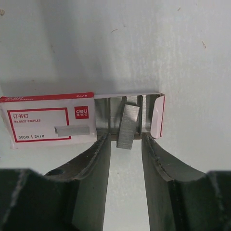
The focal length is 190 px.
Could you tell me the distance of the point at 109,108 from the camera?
151 millimetres

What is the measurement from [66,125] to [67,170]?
0.07m

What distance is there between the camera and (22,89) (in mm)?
144

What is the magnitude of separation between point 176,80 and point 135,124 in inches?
1.92

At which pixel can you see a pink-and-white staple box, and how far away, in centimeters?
(48, 123), 14.4 centimeters

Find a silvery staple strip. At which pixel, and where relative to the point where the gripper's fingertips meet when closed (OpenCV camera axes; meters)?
(128,125), offset (0.002, -0.010, 0.003)

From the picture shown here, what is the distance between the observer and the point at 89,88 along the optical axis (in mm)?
147

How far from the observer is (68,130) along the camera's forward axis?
0.482ft

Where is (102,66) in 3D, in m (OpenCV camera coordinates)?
(-0.009, -0.037, 0.141)

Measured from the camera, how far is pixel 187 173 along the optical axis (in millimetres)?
71

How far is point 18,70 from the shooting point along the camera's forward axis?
139mm

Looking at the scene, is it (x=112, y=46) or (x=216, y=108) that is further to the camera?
(x=216, y=108)

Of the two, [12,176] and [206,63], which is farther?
[206,63]

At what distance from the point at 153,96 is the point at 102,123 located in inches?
1.84

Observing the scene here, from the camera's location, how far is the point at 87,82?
0.14 metres

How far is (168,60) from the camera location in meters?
0.14

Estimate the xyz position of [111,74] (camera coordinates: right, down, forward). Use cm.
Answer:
(-0.3, -3.1, 14.4)

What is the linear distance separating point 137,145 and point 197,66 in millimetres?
85

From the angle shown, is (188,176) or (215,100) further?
(215,100)
